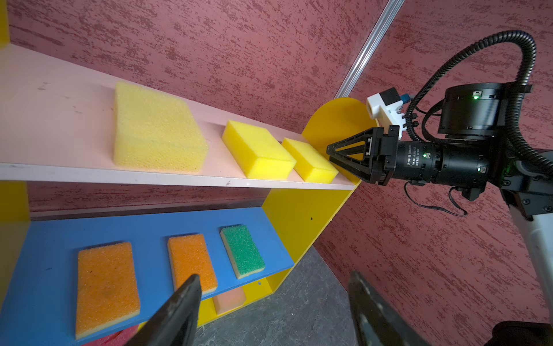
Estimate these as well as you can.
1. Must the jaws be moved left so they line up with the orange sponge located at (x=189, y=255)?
Yep.
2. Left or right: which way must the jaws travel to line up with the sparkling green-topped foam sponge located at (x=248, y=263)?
left
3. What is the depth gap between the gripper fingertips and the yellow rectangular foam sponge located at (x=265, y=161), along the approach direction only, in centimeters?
15.0
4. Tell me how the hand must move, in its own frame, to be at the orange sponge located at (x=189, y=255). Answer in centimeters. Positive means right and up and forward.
[-16.6, -22.3, 21.6]
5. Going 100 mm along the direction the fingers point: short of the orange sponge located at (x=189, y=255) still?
Yep.
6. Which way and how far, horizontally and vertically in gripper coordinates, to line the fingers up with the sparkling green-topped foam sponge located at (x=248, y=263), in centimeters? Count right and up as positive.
[-5.4, -28.0]
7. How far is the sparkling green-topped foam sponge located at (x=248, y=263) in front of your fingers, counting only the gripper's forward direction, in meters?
0.244
